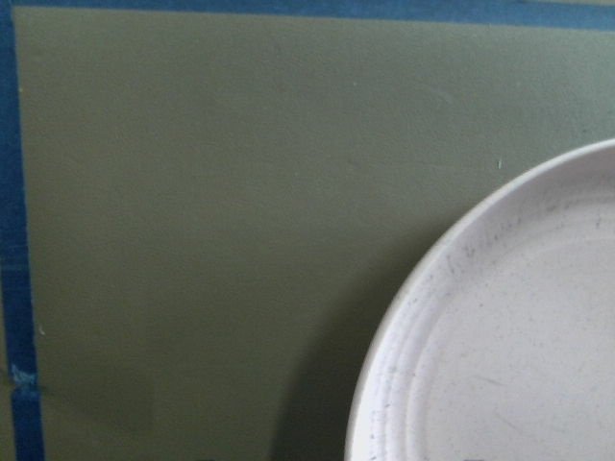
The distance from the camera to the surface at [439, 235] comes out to 176 millimeters.
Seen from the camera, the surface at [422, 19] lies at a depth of 167 millimeters.
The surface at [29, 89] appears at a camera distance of 151 millimeters.
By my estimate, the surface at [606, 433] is 181 millimeters from the camera.
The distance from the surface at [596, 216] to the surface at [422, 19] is 99 millimeters.
